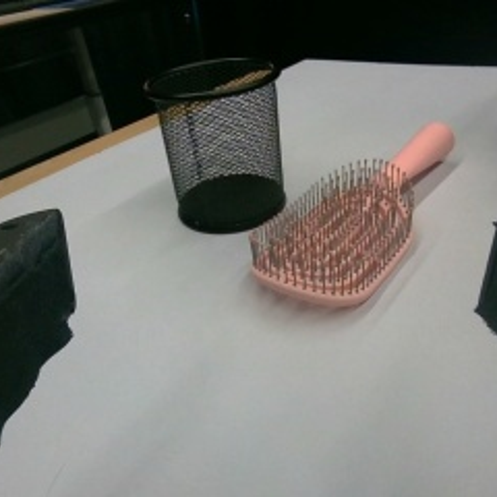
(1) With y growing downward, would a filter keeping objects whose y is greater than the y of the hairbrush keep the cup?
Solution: no
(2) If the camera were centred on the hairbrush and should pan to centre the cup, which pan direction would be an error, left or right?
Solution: right
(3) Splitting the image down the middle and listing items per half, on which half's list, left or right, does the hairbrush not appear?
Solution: left
